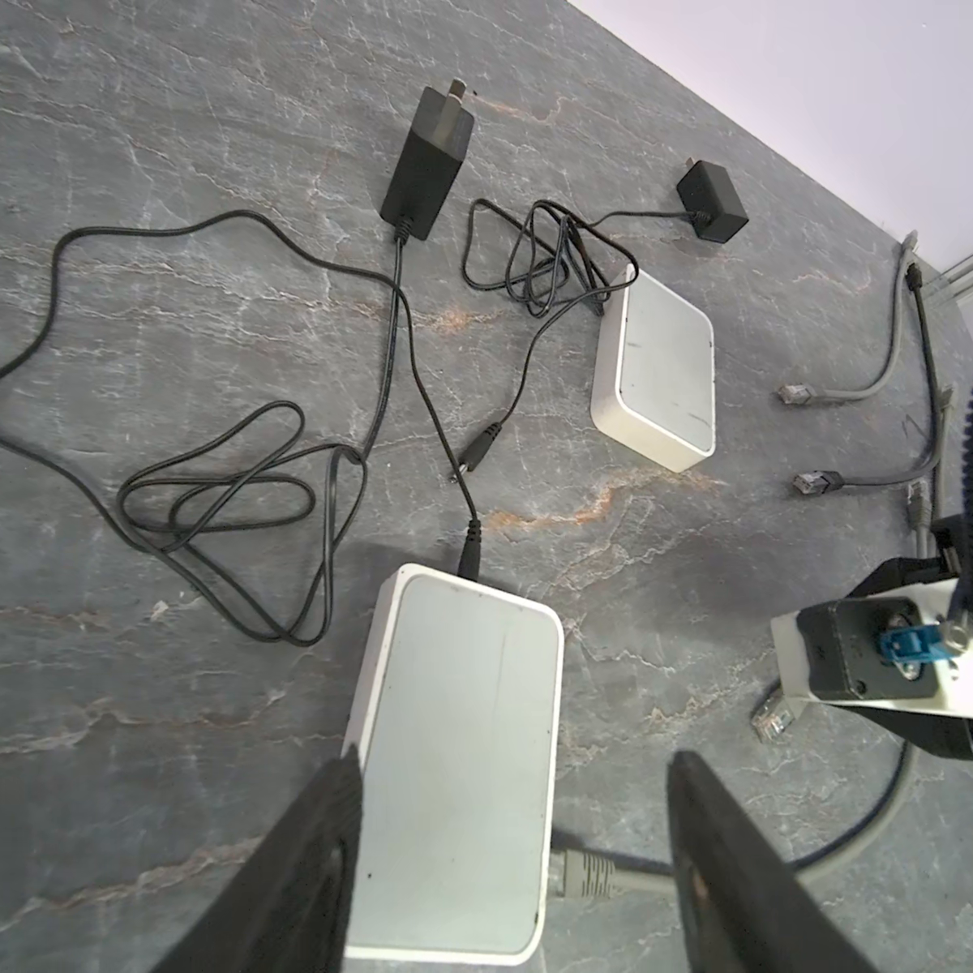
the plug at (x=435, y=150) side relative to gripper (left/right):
left
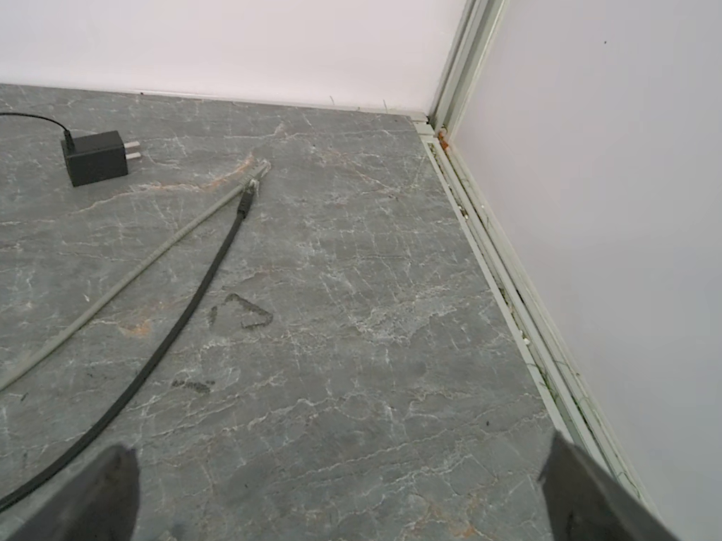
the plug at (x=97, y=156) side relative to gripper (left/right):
left
